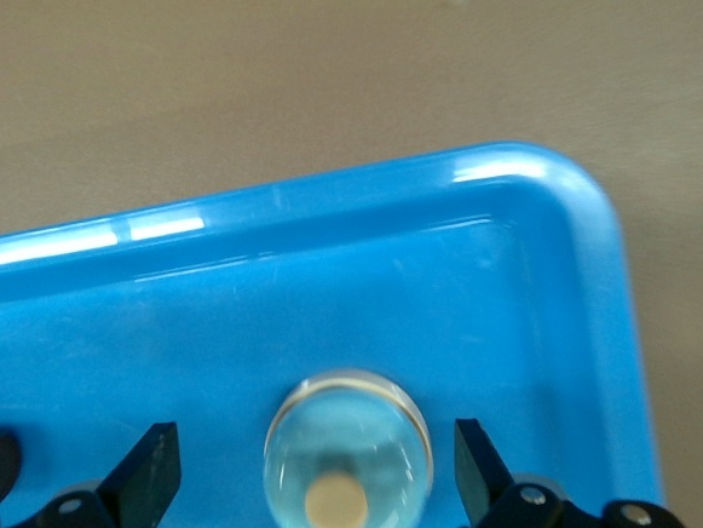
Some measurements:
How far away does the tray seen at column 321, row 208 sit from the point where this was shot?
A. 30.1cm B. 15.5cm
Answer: B
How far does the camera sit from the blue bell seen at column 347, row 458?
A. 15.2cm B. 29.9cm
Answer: A
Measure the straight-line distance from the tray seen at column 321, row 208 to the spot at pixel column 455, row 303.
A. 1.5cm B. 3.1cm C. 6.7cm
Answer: C
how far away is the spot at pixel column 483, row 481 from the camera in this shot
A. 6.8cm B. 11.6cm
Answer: B
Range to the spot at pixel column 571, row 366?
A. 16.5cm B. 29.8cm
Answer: A
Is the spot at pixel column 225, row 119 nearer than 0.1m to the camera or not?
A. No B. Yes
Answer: A
